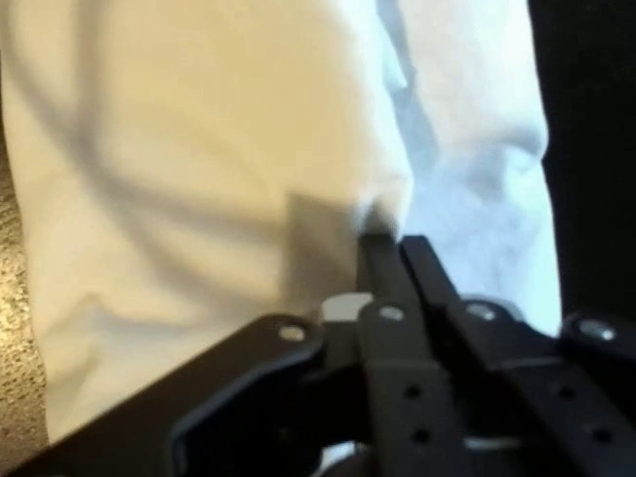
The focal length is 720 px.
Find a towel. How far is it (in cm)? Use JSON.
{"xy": [271, 103], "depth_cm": 17.5}
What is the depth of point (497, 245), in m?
0.197
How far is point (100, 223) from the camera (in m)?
0.194
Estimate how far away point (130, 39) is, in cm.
18.7
